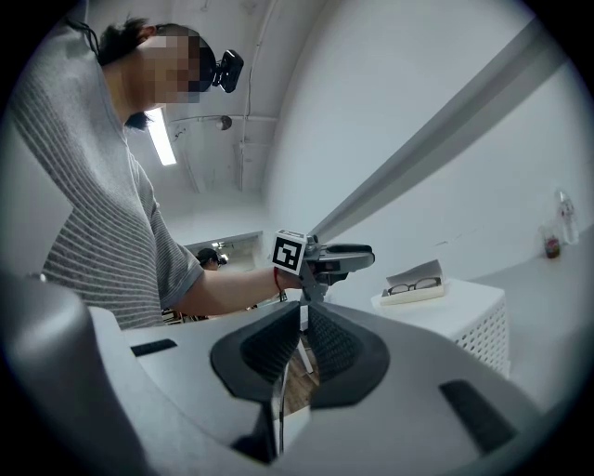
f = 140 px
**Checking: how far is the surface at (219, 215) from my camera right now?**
I'd estimate 284.0 centimeters.

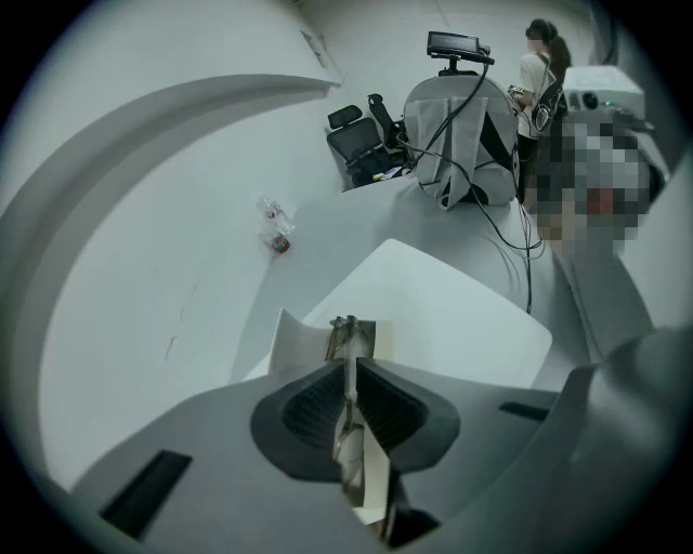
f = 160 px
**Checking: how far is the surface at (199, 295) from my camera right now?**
I'd estimate 41.5 centimeters.

